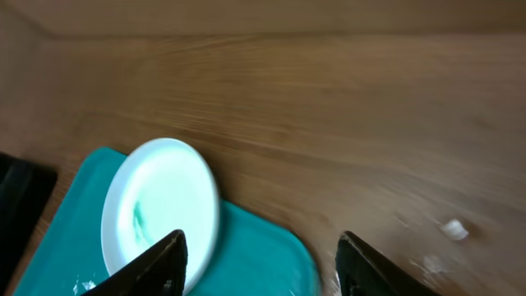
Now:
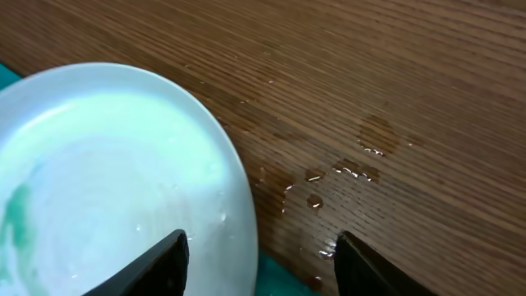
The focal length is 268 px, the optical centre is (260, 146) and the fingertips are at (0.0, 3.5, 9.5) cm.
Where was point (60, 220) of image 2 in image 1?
[153, 211]
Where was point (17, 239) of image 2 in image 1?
[139, 222]
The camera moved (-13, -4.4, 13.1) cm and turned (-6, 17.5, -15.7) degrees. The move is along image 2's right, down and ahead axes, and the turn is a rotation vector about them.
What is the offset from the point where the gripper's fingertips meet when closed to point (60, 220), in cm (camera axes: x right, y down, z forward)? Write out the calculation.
Same point in image 1: (153, 211)
Lens distortion: small
Corrected for the turn = (153, 211) rotated by (6, -17.5, 15.7) degrees = (31, 143)
Shift in y = 143 - 220 = -77 px
Pixels from centre = 143 - 146 = -3 px
Depth = (focal length * move down - pixels from centre * move ahead) / shift = (268 * (-4.4) - (-3) * 13.1) / (-77) = (-1179.2 - (-39.3)) / (-77) = -1139.9 / (-77) = 14.8 cm
Right of the camera: about -11.2 cm
Down from the camera: about 4.1 cm
Offset = (right, down, depth) - fingertips = (-11.2, 4.1, 14.8) - (0.0, 3.5, 9.5) = (-11.2, 0.6, 5.3) cm
Between the fingers? no
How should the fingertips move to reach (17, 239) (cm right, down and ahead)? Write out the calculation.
Same point in image 1: (139, 222)
Lens distortion: small
Corrected for the turn = (139, 222) rotated by (6, -17.5, 15.7) degrees = (8, 151)
Shift in y = 151 - 239 = -88 px
Pixels from centre = 151 - 146 = 5 px
Depth = (focal length * move down - pixels from centre * move ahead) / shift = (268 * (-4.4) - 5 * 13.1) / (-88) = (-1179.2 - 65.5) / (-88) = -1244.7 / (-88) = 14.1 cm
Right of the camera = (x - centre x) * depth / focal length = (17 - 260) * 14.1 / 268 = -12.8 cm
Down from the camera = (y - centre y) * depth / focal length = (239 - 146) * 14.1 / 268 = 4.9 cm
Offset = (right, down, depth) - fingertips = (-12.8, 4.9, 14.1) - (0.0, 3.5, 9.5) = (-12.8, 1.4, 4.6) cm
Between the fingers? no
